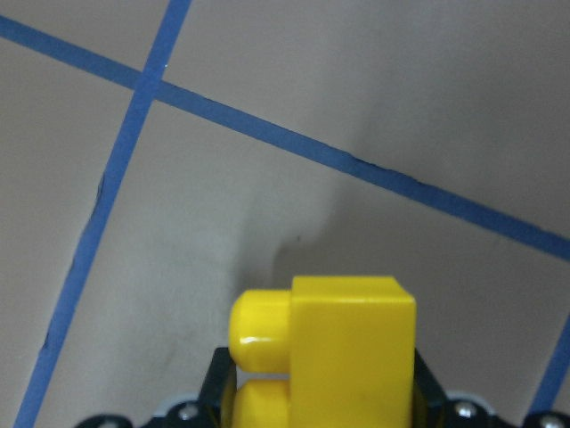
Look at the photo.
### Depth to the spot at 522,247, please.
8.0 inches

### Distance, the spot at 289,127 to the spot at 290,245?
2.3 inches

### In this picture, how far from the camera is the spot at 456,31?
7.9 inches

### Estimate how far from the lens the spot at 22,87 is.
8.2 inches

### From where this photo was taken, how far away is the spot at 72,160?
8.2 inches

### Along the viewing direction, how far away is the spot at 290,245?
8.1 inches

